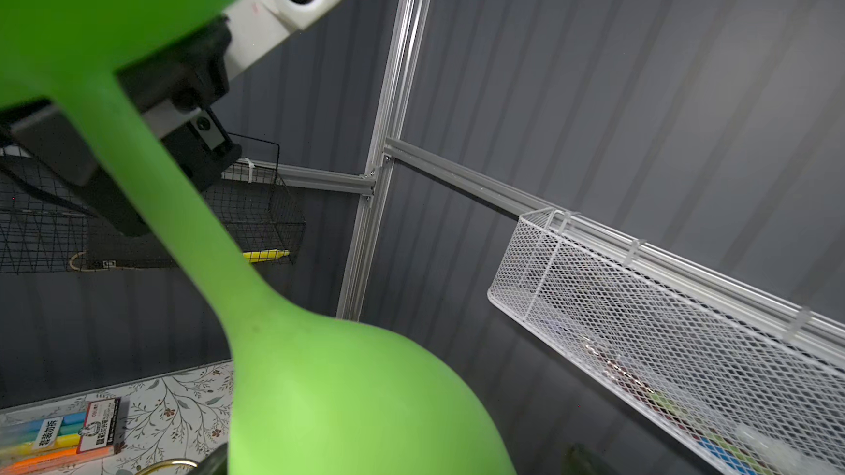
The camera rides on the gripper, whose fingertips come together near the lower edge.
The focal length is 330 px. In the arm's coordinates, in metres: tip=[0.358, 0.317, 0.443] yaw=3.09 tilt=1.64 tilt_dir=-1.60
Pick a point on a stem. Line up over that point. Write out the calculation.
Stem: pixel (130, 153)
Where the gripper would land: (401, 461)
Gap right in the image ≈ -0.062 m
Gap up in the image ≈ -0.014 m, ignoring height (the point only appears above the landing spot because of the viewpoint)
Image right, in the arm's axes = (cos(yaw), sin(yaw)) = (cos(3.09), sin(3.09)) = (-0.999, 0.052)
Image up, in the arm's axes = (-sin(yaw), cos(yaw)) = (-0.052, -0.999)
Move = gap right * image right + gap up * image up = -0.062 * (-0.999, 0.052) + (-0.014) * (-0.052, -0.999) = (0.063, 0.011) m
Goal = tip + move = (0.358, 0.317) + (0.063, 0.011) = (0.421, 0.328) m
Distance to move = sqrt(0.063^2 + 0.011^2) = 0.064 m
Lined up to begin with (within 0.02 m)? 0.064 >= 0.02, so no
